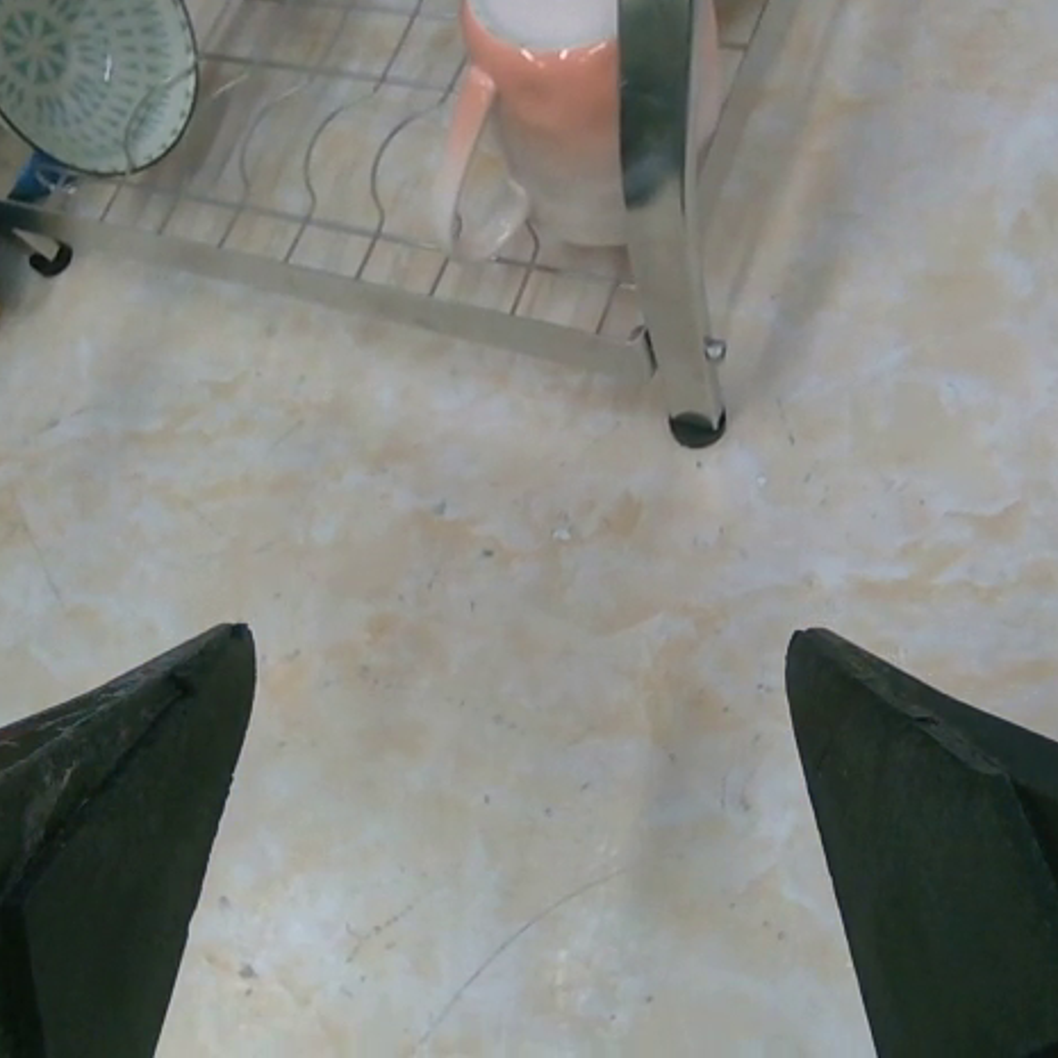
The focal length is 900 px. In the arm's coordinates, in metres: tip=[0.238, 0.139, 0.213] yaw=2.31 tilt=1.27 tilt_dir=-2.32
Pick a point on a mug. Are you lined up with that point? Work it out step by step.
Mug: pixel (540, 23)
Spot straight below the gripper: (663, 772)
Gap right in the image ≈ -0.010 m
Gap up in the image ≈ 0.210 m
Image right, in the arm's axes = (cos(yaw), sin(yaw)) = (cos(2.31), sin(2.31)) = (-0.674, 0.739)
Image up, in the arm's axes = (-sin(yaw), cos(yaw)) = (-0.739, -0.674)
Move = gap right × image right + gap up × image up = -0.010 × (-0.674, 0.739) + 0.210 × (-0.739, -0.674) = (-0.148, -0.149) m
New position = tip + move = (0.238, 0.139) + (-0.148, -0.149) = (0.090, -0.010) m
Length of the move = √((-0.148)² + (-0.149)²) = 0.210 m
Lined up (within 0.02 m)? 0.210 ≥ 0.02, so no
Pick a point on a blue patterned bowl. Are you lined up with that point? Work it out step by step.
Blue patterned bowl: pixel (80, 51)
Spot straight below the gripper: (663, 772)
Gap right in the image ≈ -0.257 m
Gap up in the image ≈ 0.340 m
Image right, in the arm's axes = (cos(yaw), sin(yaw)) = (cos(2.31), sin(2.31)) = (-0.674, 0.739)
Image up, in the arm's axes = (-sin(yaw), cos(yaw)) = (-0.739, -0.674)
Move = gap right × image right + gap up × image up = -0.257 × (-0.674, 0.739) + 0.340 × (-0.739, -0.674) = (-0.078, -0.419) m
New position = tip + move = (0.238, 0.139) + (-0.078, -0.419) = (0.160, -0.280) m
Length of the move = √((-0.078)² + (-0.419)²) = 0.426 m
Lined up (within 0.02 m)? 0.426 ≥ 0.02, so no
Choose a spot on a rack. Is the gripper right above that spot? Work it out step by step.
Rack: pixel (294, 183)
Spot straight below the gripper: (663, 772)
Gap right in the image ≈ -0.178 m
Gap up in the image ≈ 0.307 m
Image right, in the arm's axes = (cos(yaw), sin(yaw)) = (cos(2.31), sin(2.31)) = (-0.674, 0.739)
Image up, in the arm's axes = (-sin(yaw), cos(yaw)) = (-0.739, -0.674)
Move = gap right × image right + gap up × image up = -0.178 × (-0.674, 0.739) + 0.307 × (-0.739, -0.674) = (-0.107, -0.338) m
New position = tip + move = (0.238, 0.139) + (-0.107, -0.338) = (0.131, -0.199) m
Length of the move = √((-0.107)² + (-0.338)²) = 0.355 m
Lined up (within 0.02 m)? 0.355 ≥ 0.02, so no
